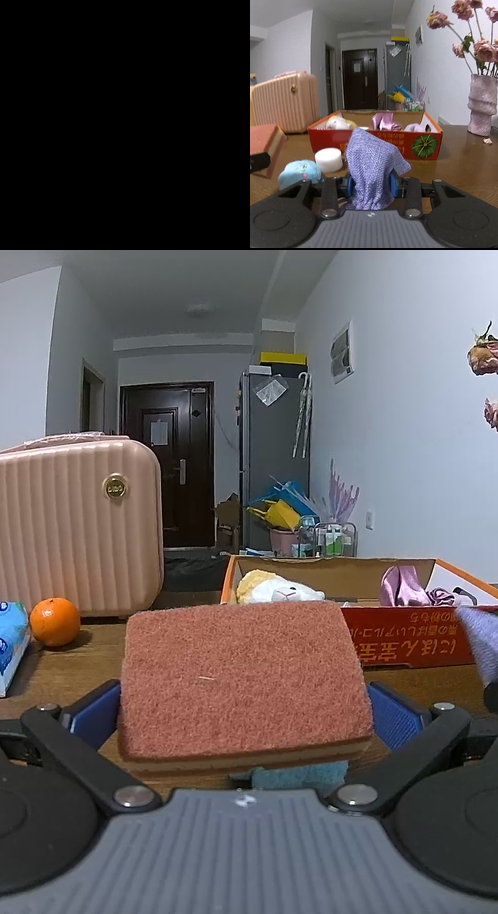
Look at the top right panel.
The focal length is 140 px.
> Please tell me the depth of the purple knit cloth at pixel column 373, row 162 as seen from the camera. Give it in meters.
0.115
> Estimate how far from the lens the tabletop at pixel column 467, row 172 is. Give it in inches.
9.9
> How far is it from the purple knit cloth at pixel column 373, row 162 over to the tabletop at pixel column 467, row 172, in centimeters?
25.8
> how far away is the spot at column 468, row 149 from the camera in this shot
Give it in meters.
0.349
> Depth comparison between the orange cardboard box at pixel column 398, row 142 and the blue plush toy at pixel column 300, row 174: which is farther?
orange cardboard box
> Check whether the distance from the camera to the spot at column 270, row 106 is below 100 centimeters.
yes
